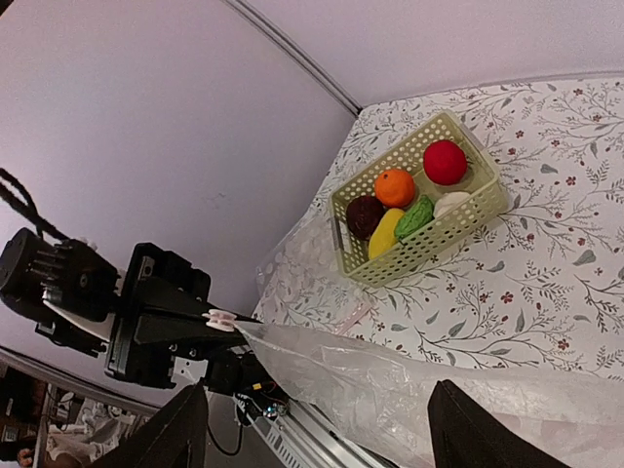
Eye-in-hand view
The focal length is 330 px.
If I'm looking through this camera, how far away is the spot at (515, 213)? I need it in mm. 437
distance from camera to the spot at (172, 112)? I need it in mm. 690
Which is nearest the camera out of the spot at (266, 200) and the spot at (420, 23)? spot at (420, 23)
How far off is the spot at (525, 353) from whoever took this picture? I need it in mm. 337
